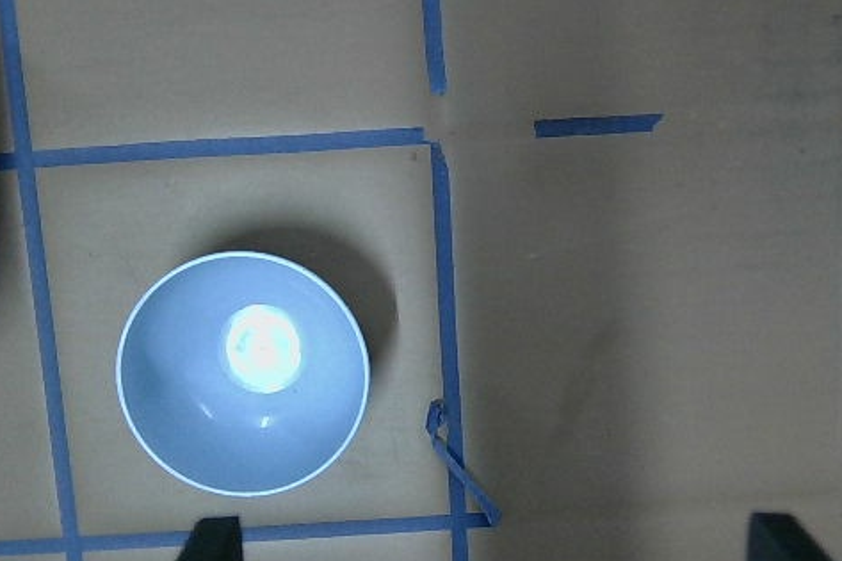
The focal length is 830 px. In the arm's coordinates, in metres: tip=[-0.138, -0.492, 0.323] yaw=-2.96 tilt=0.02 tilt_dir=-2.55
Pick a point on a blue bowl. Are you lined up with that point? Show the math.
Blue bowl: at (242, 353)
Going straight down, the gripper lands at: (450, 267)
Offset right in the picture ≈ -0.123 m
Offset up in the picture ≈ -0.049 m
Picture right, in the arm's axes = (cos(yaw), sin(yaw)) = (cos(-2.96), sin(-2.96)) = (-0.984, -0.181)
Picture up, in the arm's axes = (-sin(yaw), cos(yaw)) = (0.181, -0.984)
Move = offset right × picture right + offset up × picture up = -0.123 × (-0.984, -0.181) + (-0.049) × (0.181, -0.984) = (0.112, 0.070) m
Target = tip + move = (-0.138, -0.492) + (0.112, 0.070) = (-0.026, -0.422) m
Distance to move = √(0.112² + 0.070²) = 0.132 m
Lined up (within 0.02 m)? 0.132 ≥ 0.02, so no
